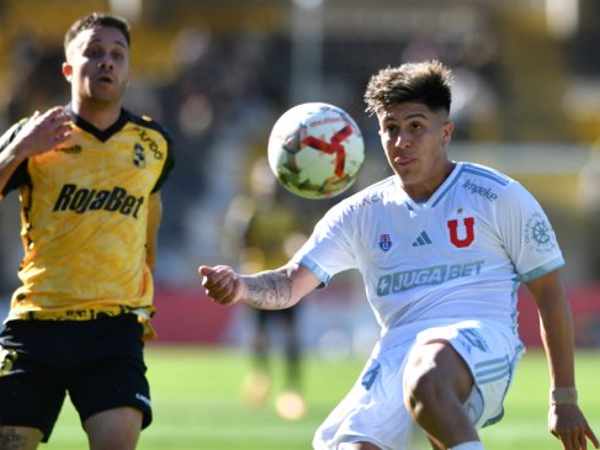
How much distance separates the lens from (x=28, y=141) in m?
12.7

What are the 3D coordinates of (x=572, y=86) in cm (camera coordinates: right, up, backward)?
(599, 304, -6698)

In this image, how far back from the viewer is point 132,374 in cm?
1305

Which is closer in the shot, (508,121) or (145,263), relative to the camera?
(145,263)

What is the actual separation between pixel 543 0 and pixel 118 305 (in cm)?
5691

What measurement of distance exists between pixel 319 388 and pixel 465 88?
922 inches

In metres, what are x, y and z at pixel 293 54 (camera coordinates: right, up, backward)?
(-0.13, 3.46, -61.88)

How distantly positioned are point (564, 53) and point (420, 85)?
5565 centimetres

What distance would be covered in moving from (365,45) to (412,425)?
51.5 metres

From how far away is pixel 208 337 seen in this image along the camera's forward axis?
50504 mm

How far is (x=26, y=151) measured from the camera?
41.6ft

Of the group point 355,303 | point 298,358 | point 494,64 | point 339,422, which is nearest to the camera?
point 339,422

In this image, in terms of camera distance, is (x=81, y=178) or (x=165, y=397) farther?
(x=165, y=397)

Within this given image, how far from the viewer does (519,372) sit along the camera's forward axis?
41.7m

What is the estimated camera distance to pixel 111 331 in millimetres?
13198

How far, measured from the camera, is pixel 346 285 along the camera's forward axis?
170 feet

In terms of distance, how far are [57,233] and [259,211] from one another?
2063 cm

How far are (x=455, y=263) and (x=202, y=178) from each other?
145ft

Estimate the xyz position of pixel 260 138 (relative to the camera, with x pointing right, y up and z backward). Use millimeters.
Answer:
(-731, 1599, -56440)

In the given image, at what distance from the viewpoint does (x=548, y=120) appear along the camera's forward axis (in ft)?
208

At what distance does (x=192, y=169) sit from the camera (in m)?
56.9

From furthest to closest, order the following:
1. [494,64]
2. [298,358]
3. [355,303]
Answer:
[494,64] > [355,303] > [298,358]

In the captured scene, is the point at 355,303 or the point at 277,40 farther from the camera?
the point at 277,40
